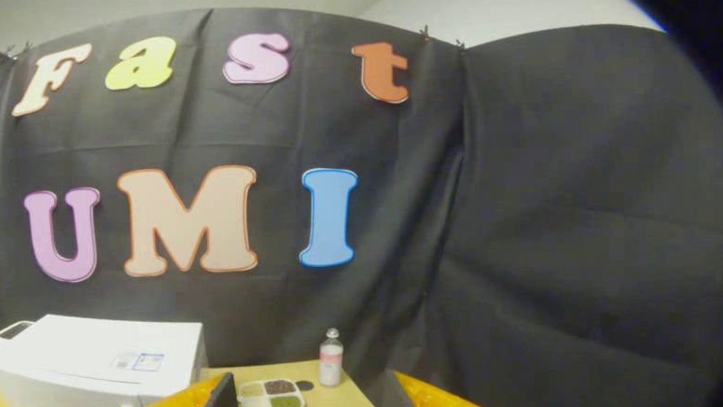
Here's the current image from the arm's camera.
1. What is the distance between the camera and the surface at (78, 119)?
I'd say 0.529 m.
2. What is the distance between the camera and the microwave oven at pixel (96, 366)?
I'd say 0.266 m.
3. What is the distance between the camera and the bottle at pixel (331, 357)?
I'd say 0.657 m.
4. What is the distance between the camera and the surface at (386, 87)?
I'd say 0.976 m.
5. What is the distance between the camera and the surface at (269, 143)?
I'd say 0.789 m.
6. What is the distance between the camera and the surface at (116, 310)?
I'd say 0.561 m.
